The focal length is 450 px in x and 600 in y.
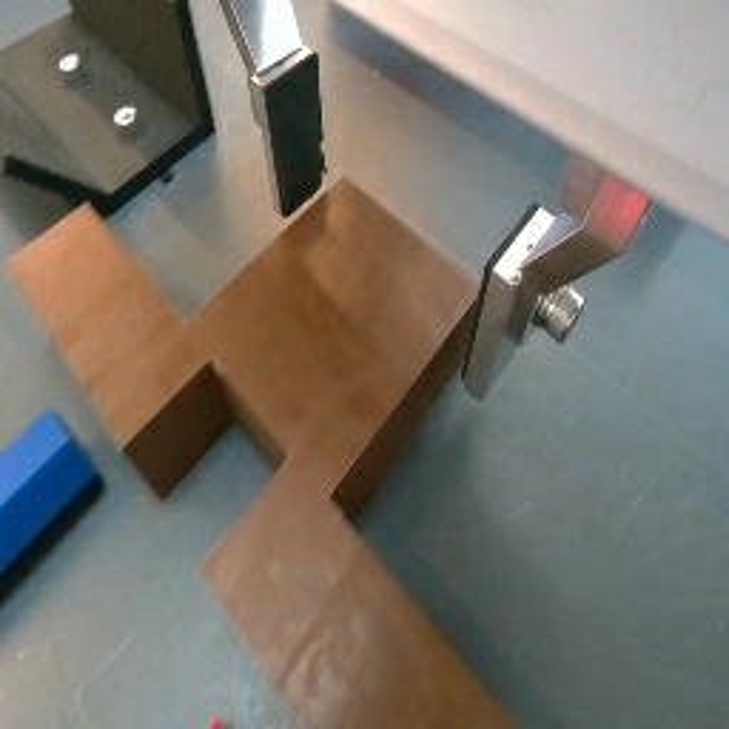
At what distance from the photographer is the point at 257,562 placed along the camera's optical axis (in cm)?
10.5

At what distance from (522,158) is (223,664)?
0.202m

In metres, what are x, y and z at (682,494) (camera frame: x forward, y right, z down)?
(0.144, 0.106, 0.032)

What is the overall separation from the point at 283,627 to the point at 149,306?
0.273 ft

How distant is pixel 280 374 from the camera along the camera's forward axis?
126 mm

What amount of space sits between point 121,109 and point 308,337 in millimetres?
147

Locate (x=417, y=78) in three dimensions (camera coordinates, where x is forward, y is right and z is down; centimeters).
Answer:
(23.9, 3.3, -11.6)

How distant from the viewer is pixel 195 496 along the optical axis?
14.2 centimetres

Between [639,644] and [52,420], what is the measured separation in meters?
0.177

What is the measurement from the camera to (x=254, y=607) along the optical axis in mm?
100

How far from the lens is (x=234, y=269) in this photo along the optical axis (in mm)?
182

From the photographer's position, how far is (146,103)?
21.8 cm

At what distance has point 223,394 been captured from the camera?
0.141m

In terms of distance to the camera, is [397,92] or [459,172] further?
[397,92]

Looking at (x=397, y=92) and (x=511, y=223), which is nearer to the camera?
(x=511, y=223)

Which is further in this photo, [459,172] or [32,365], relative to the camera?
[459,172]

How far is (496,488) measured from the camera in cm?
14.4

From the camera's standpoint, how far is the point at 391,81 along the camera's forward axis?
0.238m

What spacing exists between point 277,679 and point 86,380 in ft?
0.269

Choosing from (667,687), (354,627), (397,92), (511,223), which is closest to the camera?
(354,627)

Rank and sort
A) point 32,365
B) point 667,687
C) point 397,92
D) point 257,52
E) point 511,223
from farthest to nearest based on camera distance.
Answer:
point 397,92, point 511,223, point 32,365, point 257,52, point 667,687

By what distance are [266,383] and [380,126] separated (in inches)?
5.48

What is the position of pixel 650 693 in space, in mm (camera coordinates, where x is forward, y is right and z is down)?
(120, 80, 67)
